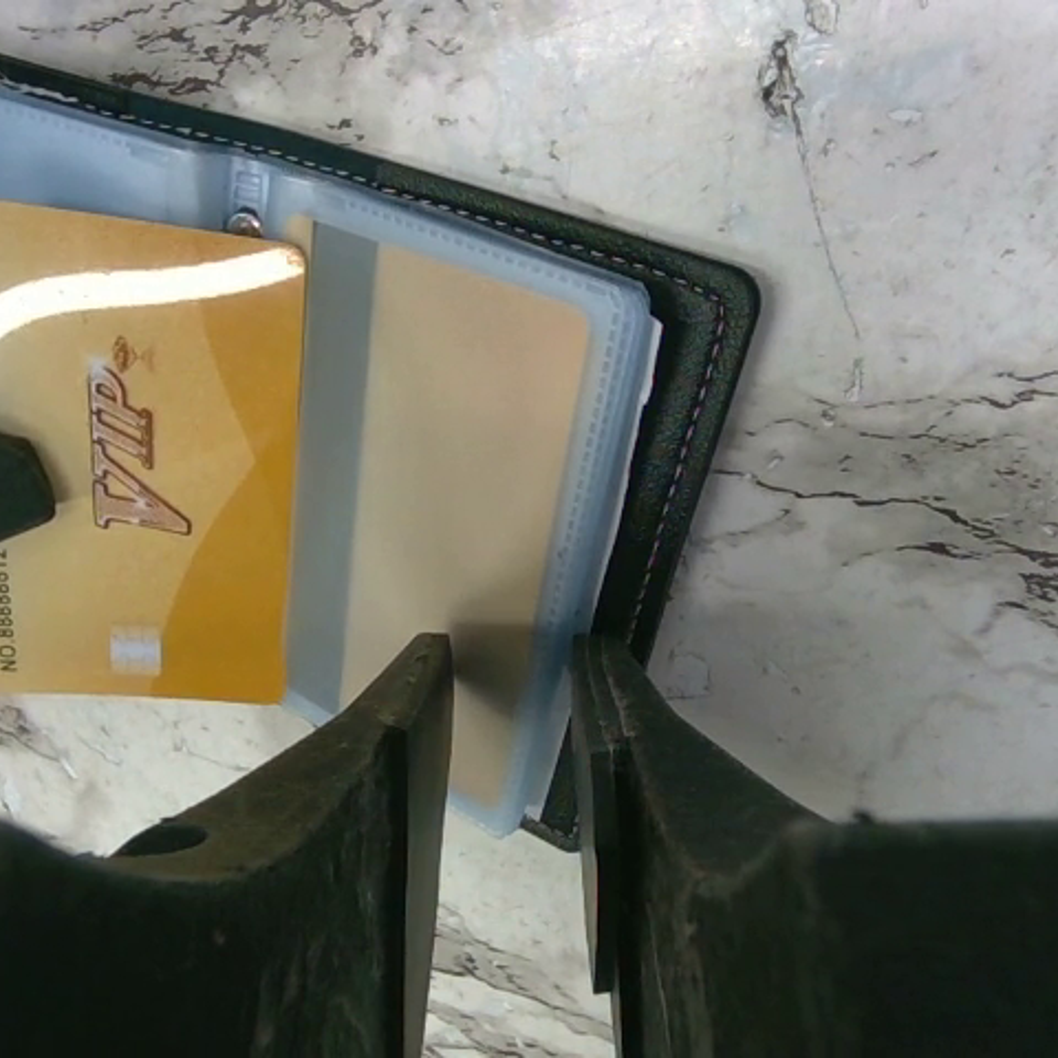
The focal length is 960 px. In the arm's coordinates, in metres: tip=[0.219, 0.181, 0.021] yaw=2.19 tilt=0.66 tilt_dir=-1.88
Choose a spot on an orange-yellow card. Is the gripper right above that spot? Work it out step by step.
Orange-yellow card: at (120, 325)
Spot straight below the gripper: (515, 652)
Error right in the image ≈ -0.059 m
Error up in the image ≈ 0.050 m
Image right, in the arm's axes = (cos(yaw), sin(yaw)) = (cos(2.19), sin(2.19)) = (-0.580, 0.814)
Image up, in the arm's axes = (-sin(yaw), cos(yaw)) = (-0.814, -0.580)
Move = error right × image right + error up × image up = -0.059 × (-0.580, 0.814) + 0.050 × (-0.814, -0.580) = (-0.006, -0.077) m
Target = tip + move = (0.219, 0.181) + (-0.006, -0.077) = (0.213, 0.104) m
Distance to move = √((-0.006)² + (-0.077)²) = 0.077 m
Lined up (within 0.02 m)? 0.077 ≥ 0.02, so no
